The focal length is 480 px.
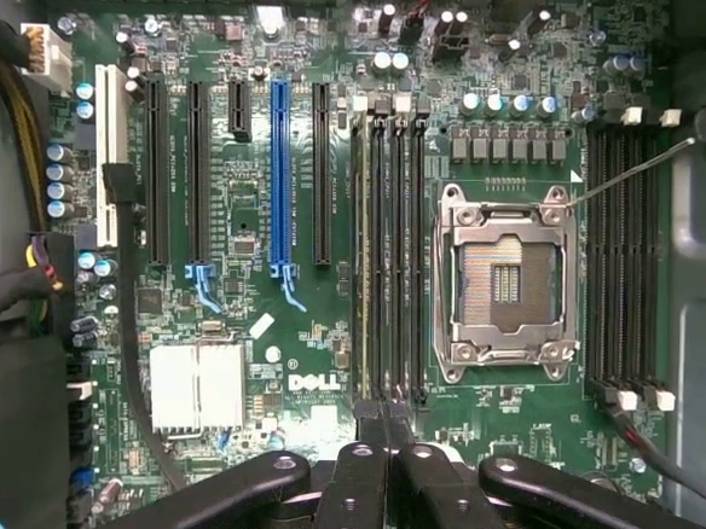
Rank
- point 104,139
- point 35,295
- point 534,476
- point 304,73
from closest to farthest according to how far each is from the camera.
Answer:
point 534,476 → point 35,295 → point 104,139 → point 304,73

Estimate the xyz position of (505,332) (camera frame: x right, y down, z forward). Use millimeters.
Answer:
(79, 35, 246)

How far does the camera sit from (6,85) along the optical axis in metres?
0.205

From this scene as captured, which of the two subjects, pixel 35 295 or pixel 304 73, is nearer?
pixel 35 295

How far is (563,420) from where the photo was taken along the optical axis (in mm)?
253

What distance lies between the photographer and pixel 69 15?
234 mm

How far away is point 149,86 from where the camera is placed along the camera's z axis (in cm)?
22.8

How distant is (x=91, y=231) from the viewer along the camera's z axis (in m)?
0.232

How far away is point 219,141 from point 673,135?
0.786ft

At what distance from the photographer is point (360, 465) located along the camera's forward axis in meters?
0.102

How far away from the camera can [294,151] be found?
241 millimetres

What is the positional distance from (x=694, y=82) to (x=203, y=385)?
0.946 feet

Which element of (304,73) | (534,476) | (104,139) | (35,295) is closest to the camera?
(534,476)

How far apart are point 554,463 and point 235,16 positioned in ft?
0.939

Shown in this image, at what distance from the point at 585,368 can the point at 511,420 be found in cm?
4.8

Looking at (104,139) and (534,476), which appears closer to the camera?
(534,476)

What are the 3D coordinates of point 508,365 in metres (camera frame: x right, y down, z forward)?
(0.082, 0.053, 0.250)

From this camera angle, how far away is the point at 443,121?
0.247 metres

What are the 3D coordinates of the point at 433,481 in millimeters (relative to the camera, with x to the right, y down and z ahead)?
(16, 43, 94)

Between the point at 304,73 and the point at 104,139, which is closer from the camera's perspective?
the point at 104,139

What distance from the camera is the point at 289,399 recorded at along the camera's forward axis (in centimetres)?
24.2

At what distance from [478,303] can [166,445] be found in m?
0.172

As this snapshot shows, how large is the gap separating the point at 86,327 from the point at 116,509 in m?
0.095
